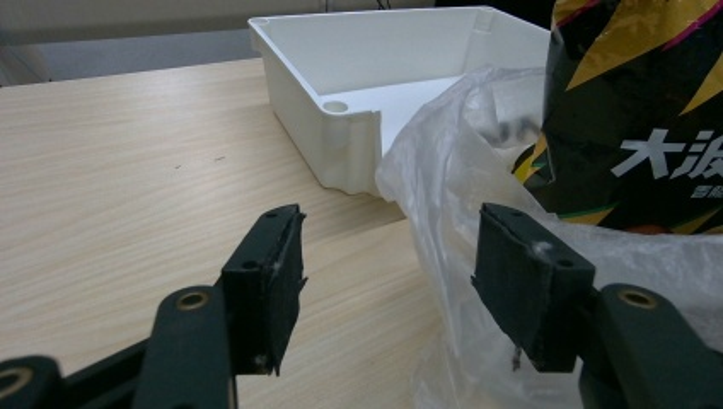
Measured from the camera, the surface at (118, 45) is 79 in away.
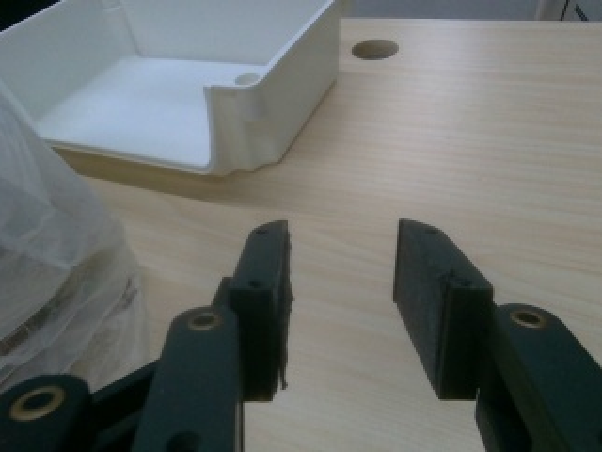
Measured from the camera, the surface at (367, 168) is 12 in away.
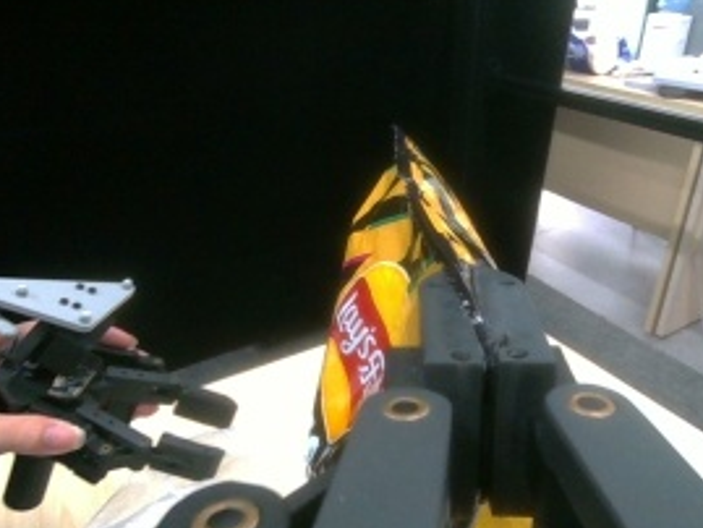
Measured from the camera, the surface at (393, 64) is 54 in away.
